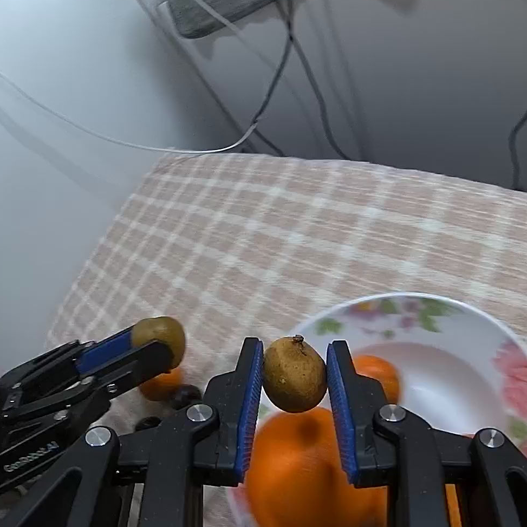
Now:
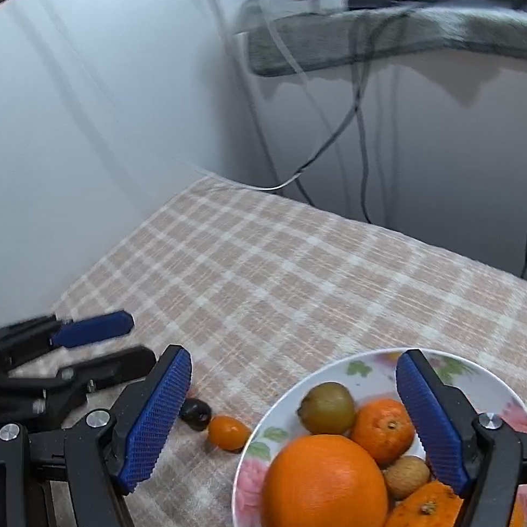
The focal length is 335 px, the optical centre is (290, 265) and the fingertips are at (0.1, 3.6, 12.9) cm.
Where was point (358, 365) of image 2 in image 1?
[329, 323]
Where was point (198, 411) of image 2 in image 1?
[188, 396]
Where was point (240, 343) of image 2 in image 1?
[219, 317]
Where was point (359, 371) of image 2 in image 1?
[330, 329]
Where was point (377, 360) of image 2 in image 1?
[350, 313]
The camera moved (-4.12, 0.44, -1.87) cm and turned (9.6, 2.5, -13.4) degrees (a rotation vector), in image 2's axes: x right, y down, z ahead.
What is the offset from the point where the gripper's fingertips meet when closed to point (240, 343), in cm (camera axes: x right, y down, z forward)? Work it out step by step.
Same point in image 1: (219, 317)
Lens distortion: small
Corrected for the turn = (219, 317) rotated by (-9.6, -2.5, 13.4) degrees = (183, 356)
Parallax in x = 183 - 240 = -57 px
Pixels from centre = 183 - 290 = -107 px
Depth = (focal length · move right - pixels from centre · move ahead) / parallax = (335 · (-4.12) - (-107) · (-1.87)) / (-57) = (-1380.2 - 200.09) / (-57) = -1580.29 / (-57) = 27.7 cm
Right of the camera ≈ -4.3 cm
Down from the camera ≈ 6.7 cm
From the fingertips = (right, down, depth) - fingertips = (-4.3, 6.7, 27.7) - (0.1, 3.6, 12.9) = (-4.4, 3.1, 14.8) cm
Would closing now pinch that exact spot? no
